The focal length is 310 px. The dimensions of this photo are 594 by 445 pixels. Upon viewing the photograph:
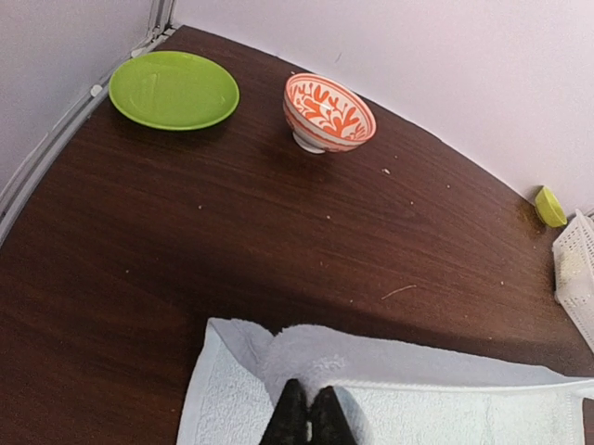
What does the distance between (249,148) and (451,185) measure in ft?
1.121

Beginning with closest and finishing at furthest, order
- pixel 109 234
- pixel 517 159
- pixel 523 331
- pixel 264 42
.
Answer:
pixel 109 234 < pixel 523 331 < pixel 264 42 < pixel 517 159

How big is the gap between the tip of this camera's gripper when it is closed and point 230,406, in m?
0.133

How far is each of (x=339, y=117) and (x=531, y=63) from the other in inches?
16.03

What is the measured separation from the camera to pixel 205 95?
33.0 centimetres

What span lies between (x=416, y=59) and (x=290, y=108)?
30.8cm

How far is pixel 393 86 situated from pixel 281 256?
40.6 centimetres

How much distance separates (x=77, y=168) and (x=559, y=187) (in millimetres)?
969

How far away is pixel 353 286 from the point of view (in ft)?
0.954

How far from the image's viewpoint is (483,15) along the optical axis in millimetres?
369

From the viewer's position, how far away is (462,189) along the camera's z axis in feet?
1.615

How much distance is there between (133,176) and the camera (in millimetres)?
249

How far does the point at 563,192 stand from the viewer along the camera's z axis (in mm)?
641

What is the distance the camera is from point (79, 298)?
18.2 cm

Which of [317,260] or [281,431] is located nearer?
[281,431]

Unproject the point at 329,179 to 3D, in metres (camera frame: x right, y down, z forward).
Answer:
(0.028, -0.060, 0.353)

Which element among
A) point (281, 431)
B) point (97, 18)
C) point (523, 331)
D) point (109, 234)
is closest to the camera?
point (281, 431)

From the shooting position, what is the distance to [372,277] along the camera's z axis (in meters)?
0.307

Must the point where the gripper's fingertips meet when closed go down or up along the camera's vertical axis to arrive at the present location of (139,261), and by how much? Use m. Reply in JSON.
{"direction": "up", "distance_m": 0.030}

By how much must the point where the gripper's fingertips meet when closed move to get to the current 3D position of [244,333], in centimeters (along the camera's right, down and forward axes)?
(-4.7, 2.3, 13.0)

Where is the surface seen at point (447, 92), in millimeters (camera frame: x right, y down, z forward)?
(264, -258, 498)

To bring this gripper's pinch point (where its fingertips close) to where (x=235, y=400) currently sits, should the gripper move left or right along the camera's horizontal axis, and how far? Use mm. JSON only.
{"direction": "left", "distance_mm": 51}

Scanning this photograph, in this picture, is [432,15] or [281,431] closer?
[281,431]

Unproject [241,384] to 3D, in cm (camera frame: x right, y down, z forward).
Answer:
(-4.6, 11.0, 20.5)

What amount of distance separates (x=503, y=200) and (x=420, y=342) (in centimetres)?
44.3

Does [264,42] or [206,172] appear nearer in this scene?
[206,172]

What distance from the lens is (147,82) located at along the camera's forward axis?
0.298m
